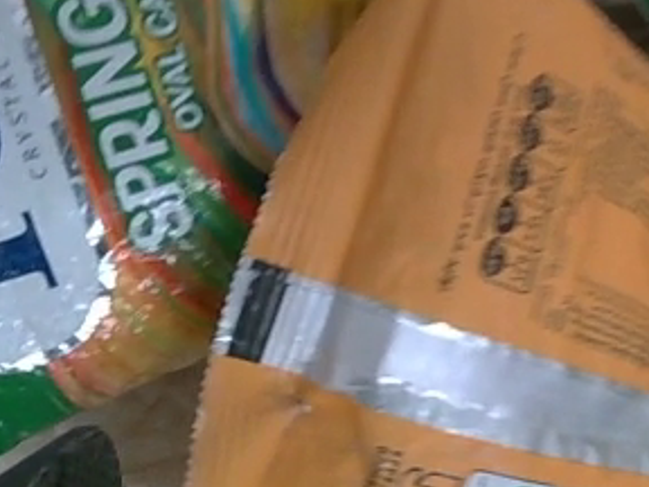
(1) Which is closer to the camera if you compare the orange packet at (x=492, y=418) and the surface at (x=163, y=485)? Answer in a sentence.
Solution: Of the orange packet at (x=492, y=418) and the surface at (x=163, y=485), the shallower in depth is the orange packet at (x=492, y=418).
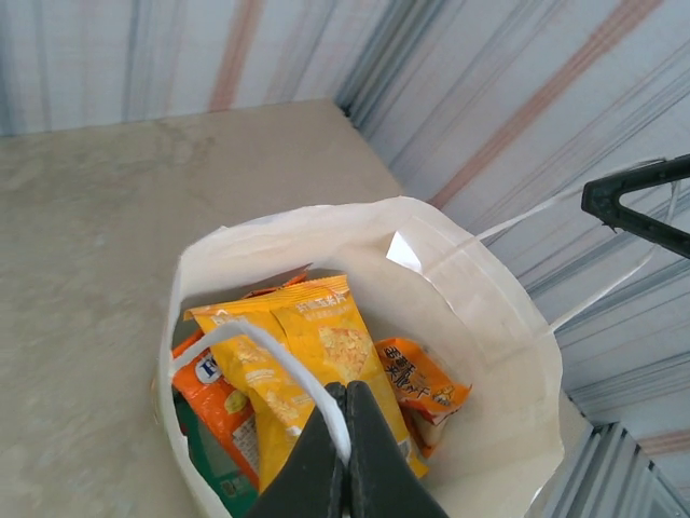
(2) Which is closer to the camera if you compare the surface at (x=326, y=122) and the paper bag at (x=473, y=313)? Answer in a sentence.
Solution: Of the surface at (x=326, y=122) and the paper bag at (x=473, y=313), the shallower in depth is the paper bag at (x=473, y=313).
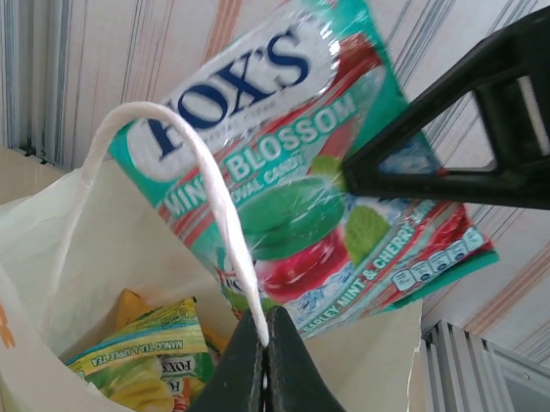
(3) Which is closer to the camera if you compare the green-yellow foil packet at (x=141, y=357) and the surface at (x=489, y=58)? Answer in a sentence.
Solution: Of the green-yellow foil packet at (x=141, y=357) and the surface at (x=489, y=58), the shallower in depth is the surface at (x=489, y=58).
